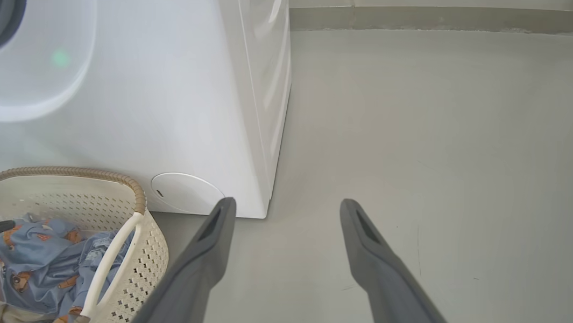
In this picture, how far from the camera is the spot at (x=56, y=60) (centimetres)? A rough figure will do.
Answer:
approximately 24 cm
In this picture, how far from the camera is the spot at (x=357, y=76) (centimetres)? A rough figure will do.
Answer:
approximately 69 cm
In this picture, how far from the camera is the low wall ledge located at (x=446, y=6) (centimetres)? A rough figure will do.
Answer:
approximately 80 cm
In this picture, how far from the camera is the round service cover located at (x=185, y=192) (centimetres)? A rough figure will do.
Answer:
approximately 36 cm
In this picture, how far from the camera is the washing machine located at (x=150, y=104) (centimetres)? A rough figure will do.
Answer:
approximately 25 cm
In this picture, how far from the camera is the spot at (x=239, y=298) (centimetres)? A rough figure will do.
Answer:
approximately 35 cm
